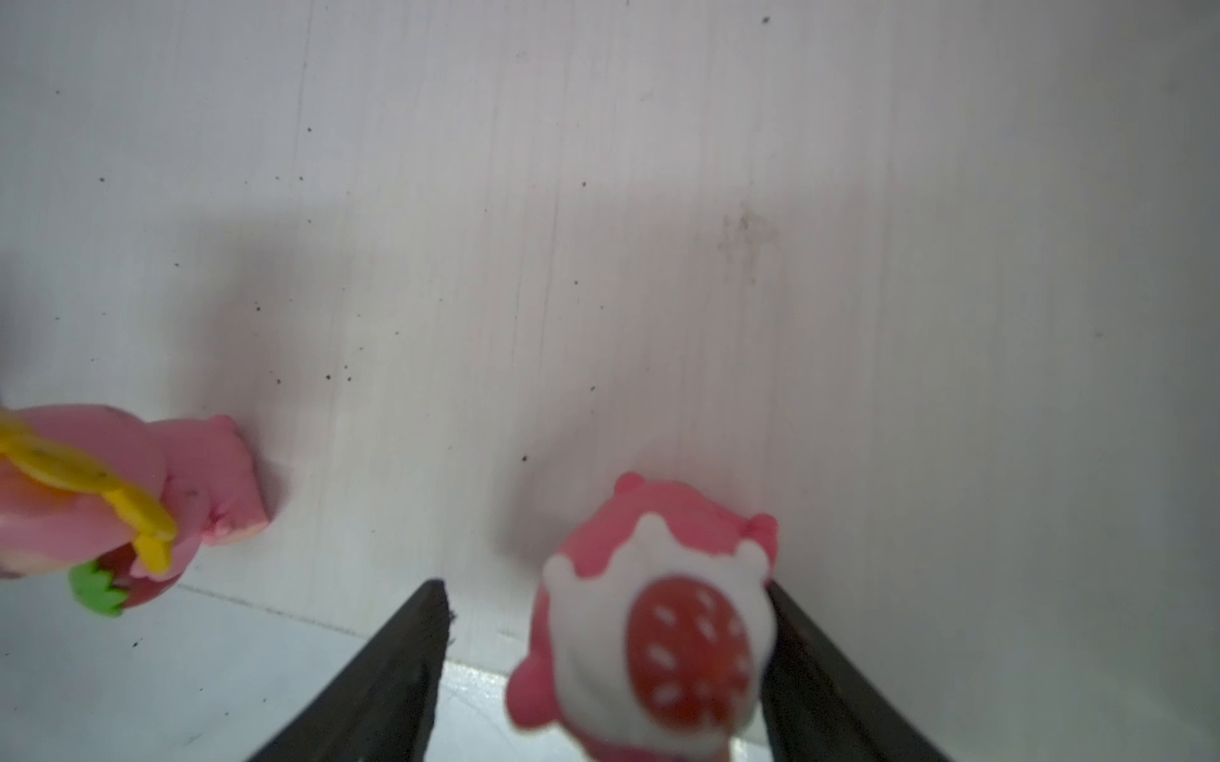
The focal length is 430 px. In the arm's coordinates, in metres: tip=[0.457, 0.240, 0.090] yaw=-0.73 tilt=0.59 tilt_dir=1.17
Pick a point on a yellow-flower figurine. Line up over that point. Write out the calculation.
Yellow-flower figurine: pixel (99, 507)
Where the gripper would land: (598, 608)
Gap right in the picture ≈ -0.096 m
Gap up in the picture ≈ 0.022 m
Picture right, in the arm's axes = (cos(yaw), sin(yaw)) = (cos(-0.73), sin(-0.73)) = (0.745, -0.667)
Picture up, in the arm's axes = (-sin(yaw), cos(yaw)) = (0.667, 0.745)
Move = gap right × picture right + gap up × picture up = -0.096 × (0.745, -0.667) + 0.022 × (0.667, 0.745) = (-0.057, 0.080) m
New position = tip + move = (0.457, 0.240) + (-0.057, 0.080) = (0.400, 0.320) m
Distance to move = √((-0.057)² + 0.080²) = 0.098 m
Lined up before the move (within 0.02 m)? 0.098 ≥ 0.02, so no
